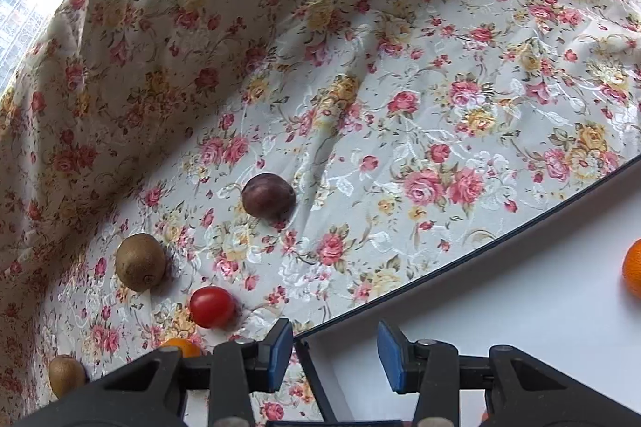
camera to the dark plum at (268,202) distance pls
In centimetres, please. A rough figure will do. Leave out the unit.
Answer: 26
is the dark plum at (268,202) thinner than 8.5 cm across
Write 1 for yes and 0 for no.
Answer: 1
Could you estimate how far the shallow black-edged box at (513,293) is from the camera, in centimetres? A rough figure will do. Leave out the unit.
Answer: 21
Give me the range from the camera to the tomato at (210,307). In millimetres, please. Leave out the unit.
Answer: 250
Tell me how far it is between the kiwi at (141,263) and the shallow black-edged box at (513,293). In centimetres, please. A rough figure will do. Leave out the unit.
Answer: 29
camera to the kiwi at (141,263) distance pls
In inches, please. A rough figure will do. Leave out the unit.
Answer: 11
